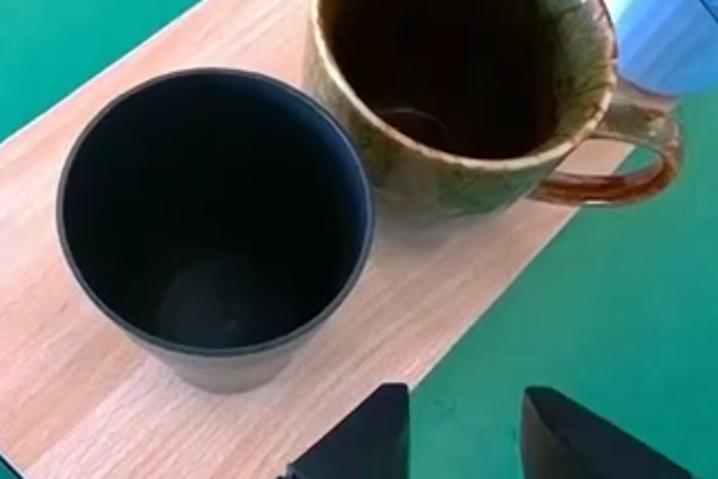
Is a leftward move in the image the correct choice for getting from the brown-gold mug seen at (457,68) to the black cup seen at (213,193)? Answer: Yes
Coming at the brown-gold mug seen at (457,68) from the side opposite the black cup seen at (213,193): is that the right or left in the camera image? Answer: Right
